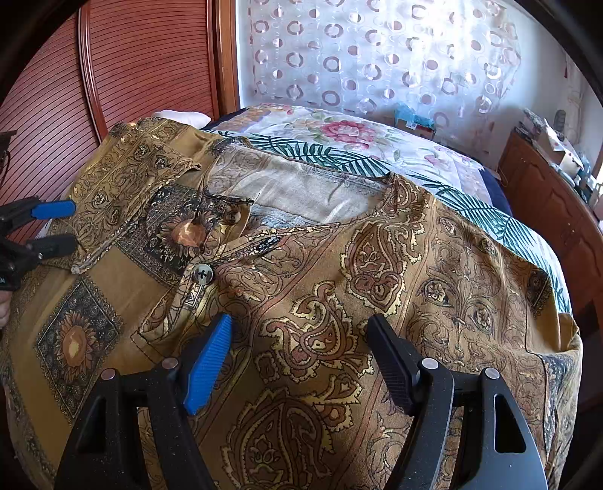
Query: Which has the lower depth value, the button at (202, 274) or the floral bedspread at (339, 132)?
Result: the button
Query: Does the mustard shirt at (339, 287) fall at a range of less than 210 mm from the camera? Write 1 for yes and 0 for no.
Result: 1
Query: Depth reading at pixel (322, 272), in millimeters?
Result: ~147 mm
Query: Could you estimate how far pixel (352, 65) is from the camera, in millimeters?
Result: ~1314 mm
